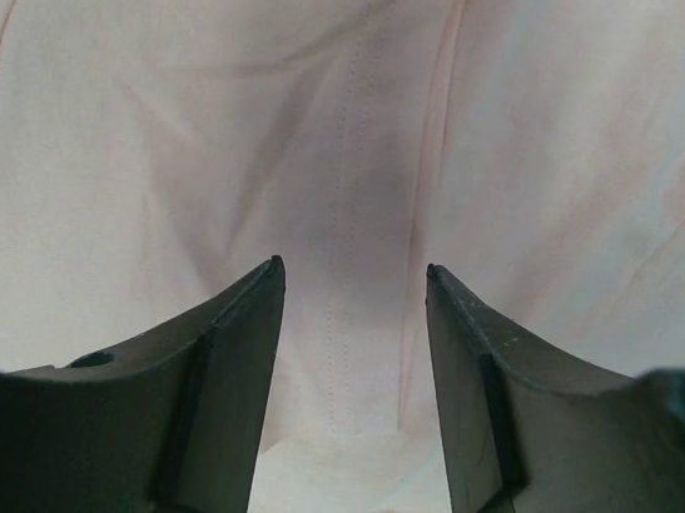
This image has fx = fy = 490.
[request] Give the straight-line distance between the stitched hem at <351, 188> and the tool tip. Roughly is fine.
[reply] 3cm.
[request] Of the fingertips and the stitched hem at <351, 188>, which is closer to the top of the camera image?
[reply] The stitched hem at <351, 188>.
